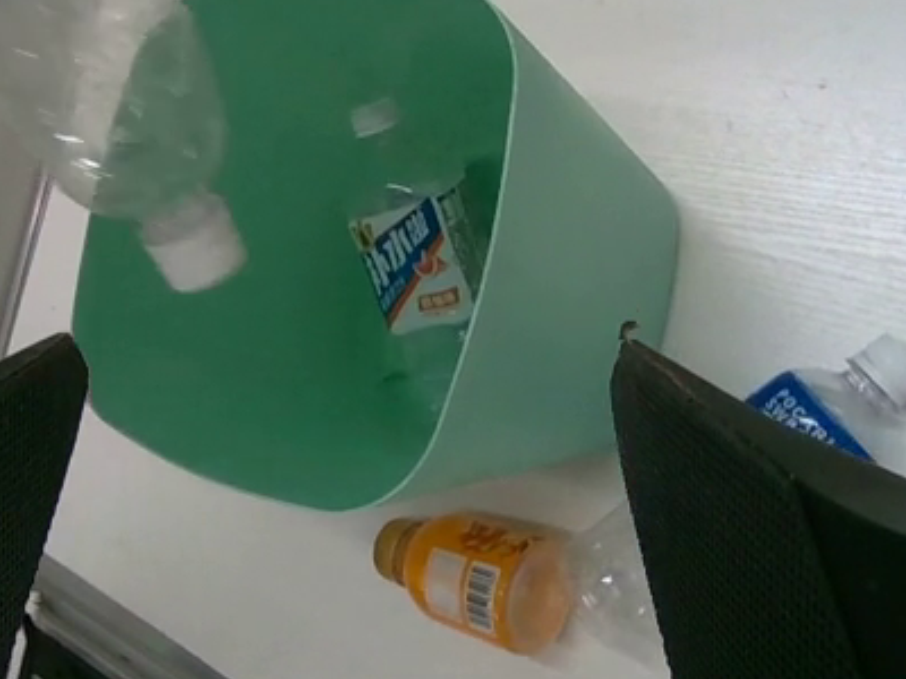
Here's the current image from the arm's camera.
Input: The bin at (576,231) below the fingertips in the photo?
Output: no
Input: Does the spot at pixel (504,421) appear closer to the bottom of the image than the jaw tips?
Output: yes
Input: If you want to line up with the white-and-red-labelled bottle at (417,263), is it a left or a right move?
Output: right
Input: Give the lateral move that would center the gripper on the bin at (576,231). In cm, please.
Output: 8.2 to the right
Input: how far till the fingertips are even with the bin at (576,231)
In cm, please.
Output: 15.0
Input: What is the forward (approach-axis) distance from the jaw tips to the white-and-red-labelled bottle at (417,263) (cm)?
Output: 22.3
